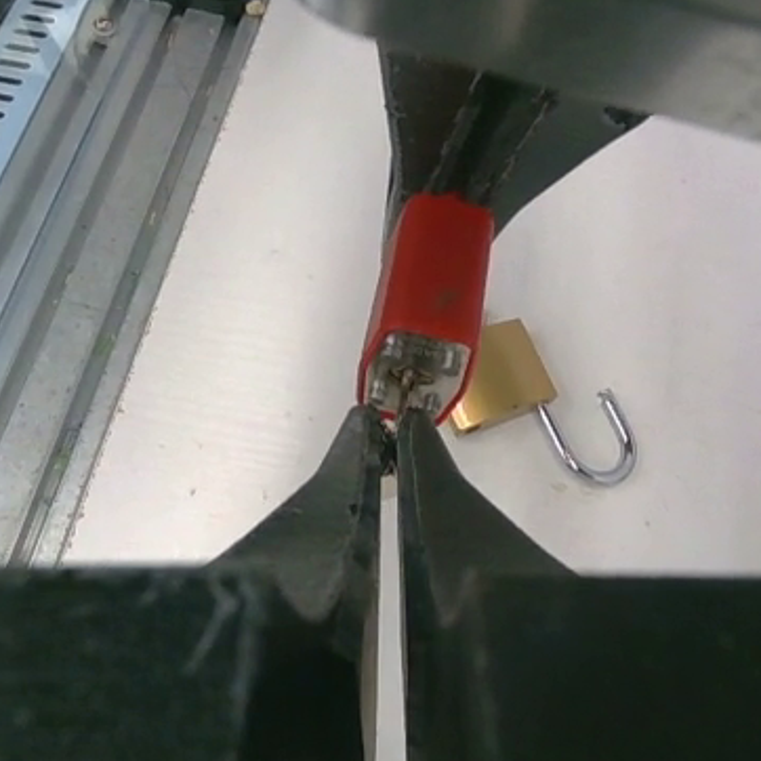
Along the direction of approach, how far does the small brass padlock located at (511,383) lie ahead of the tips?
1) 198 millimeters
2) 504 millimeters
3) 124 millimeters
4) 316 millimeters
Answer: 3) 124 millimeters
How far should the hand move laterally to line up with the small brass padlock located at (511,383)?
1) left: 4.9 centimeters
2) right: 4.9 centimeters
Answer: 2) right: 4.9 centimeters
